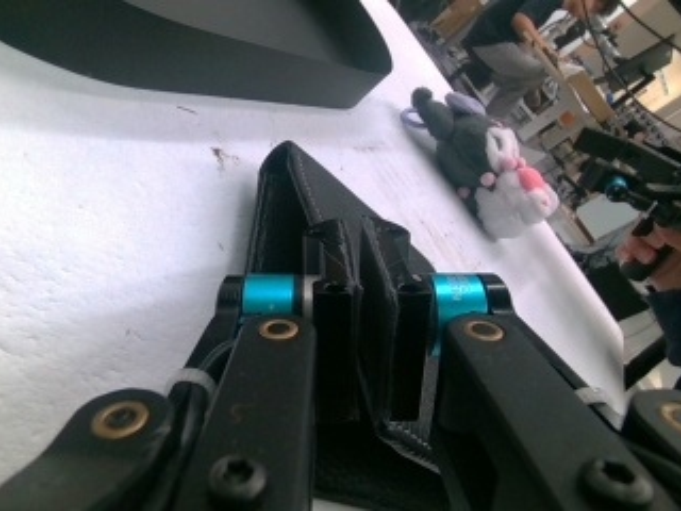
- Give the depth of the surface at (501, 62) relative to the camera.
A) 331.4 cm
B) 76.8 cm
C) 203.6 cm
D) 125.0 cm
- A) 331.4 cm
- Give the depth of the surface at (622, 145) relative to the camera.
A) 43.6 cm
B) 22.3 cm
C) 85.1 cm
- A) 43.6 cm
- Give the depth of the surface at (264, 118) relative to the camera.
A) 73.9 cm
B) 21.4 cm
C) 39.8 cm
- B) 21.4 cm
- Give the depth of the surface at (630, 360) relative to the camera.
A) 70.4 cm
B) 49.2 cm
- B) 49.2 cm
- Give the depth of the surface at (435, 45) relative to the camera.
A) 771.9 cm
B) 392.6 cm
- B) 392.6 cm
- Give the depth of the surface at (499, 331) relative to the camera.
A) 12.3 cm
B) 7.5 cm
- B) 7.5 cm
